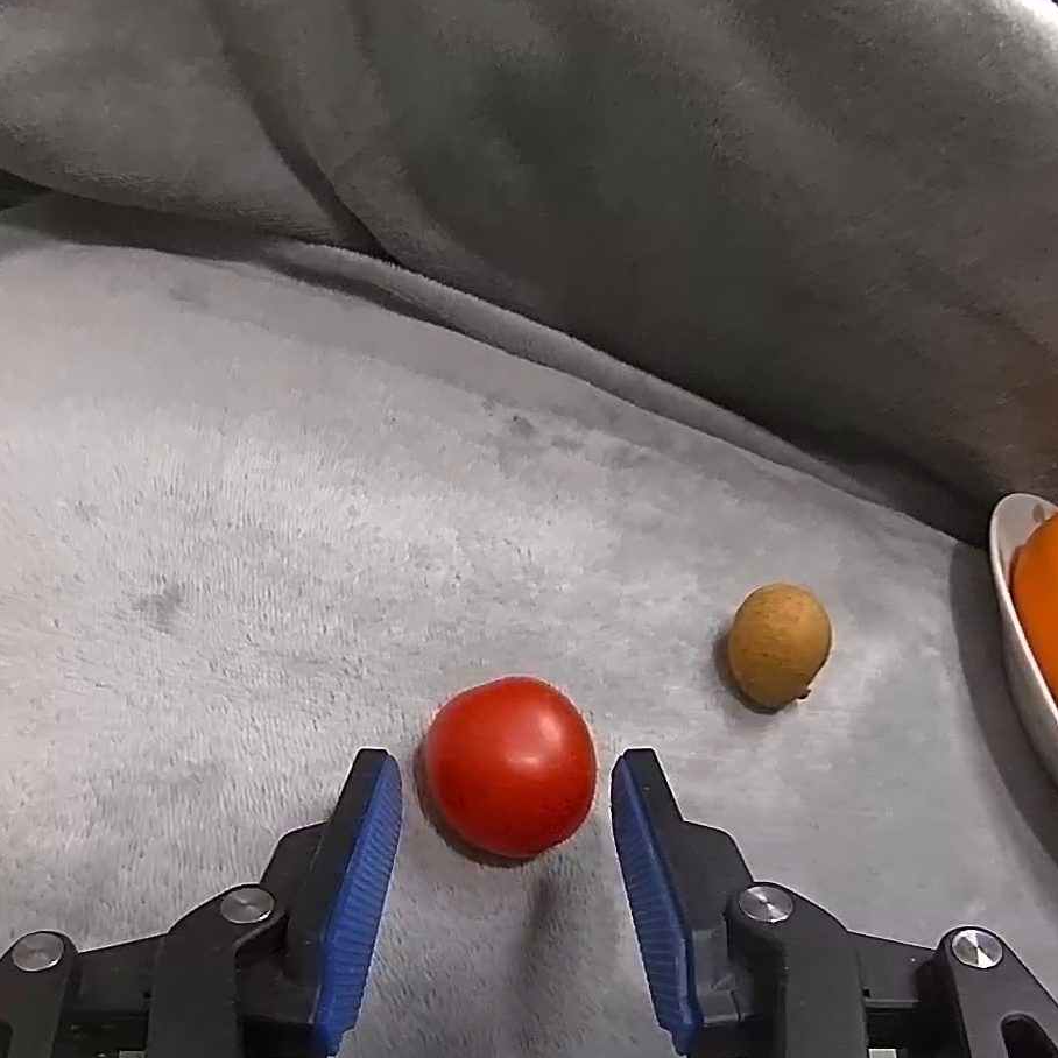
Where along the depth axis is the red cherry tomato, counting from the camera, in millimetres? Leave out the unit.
120
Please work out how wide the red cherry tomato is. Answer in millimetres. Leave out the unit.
30
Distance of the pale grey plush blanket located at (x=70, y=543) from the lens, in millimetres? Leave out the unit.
136
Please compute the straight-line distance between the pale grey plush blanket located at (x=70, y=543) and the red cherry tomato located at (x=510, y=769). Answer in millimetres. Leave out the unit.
105
